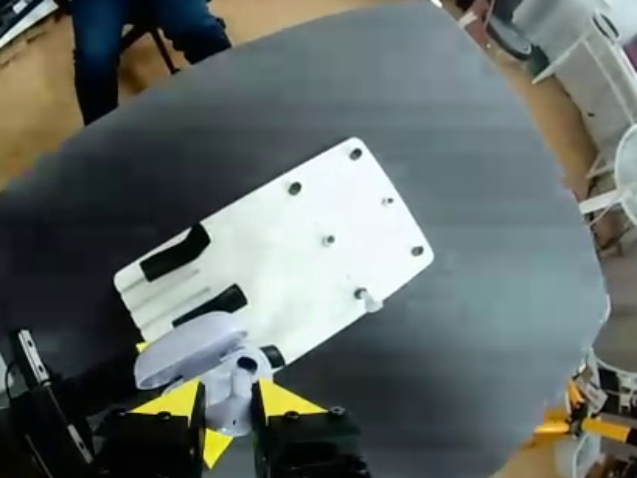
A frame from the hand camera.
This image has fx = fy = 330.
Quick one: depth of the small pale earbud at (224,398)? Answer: 10.4 cm
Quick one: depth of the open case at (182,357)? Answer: 10.4 cm
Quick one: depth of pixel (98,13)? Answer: 55.4 cm
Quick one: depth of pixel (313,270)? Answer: 31.5 cm
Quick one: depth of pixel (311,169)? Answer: 33.5 cm
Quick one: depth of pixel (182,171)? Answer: 31.0 cm
